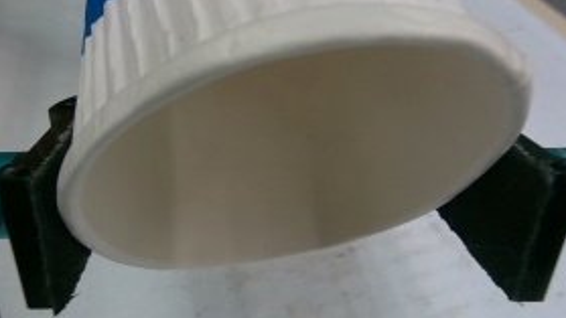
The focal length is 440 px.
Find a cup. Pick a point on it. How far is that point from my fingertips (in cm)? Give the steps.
Where the fingertips would meet: pixel (267, 175), depth ≈ 11.2 cm
Cup: pixel (246, 25), depth ≈ 5.5 cm
Ahead = object depth − fingertip depth = 5.5 − 11.2 = -5.7 cm
Right of the fingertips ≈ -0.7 cm
Down from the fingertips ≈ -2.3 cm
Distance = √(ahead² + right² + down²) = √((-5.7)² + (-0.7)² + (-2.3)²) = 6.2 cm
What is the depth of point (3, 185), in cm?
7.5
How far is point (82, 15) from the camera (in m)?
0.36
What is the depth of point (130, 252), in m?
0.11
